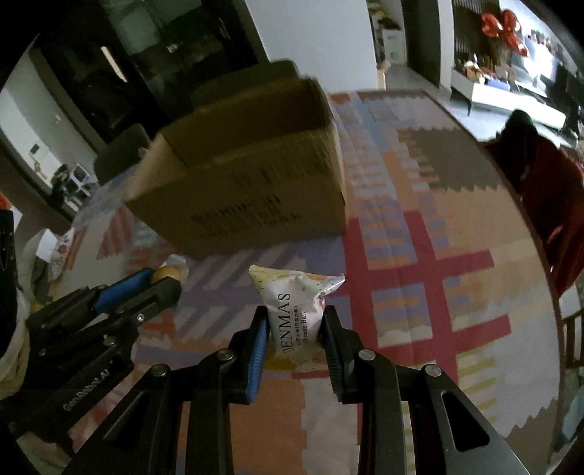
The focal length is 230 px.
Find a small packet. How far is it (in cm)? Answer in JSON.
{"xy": [292, 296], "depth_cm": 10.7}
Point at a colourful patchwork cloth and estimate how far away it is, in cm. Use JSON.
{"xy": [437, 254], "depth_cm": 23.1}
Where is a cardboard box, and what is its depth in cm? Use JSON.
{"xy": [248, 170], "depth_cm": 17.5}
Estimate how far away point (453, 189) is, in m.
0.264
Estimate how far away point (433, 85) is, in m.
1.721
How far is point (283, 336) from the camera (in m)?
0.106
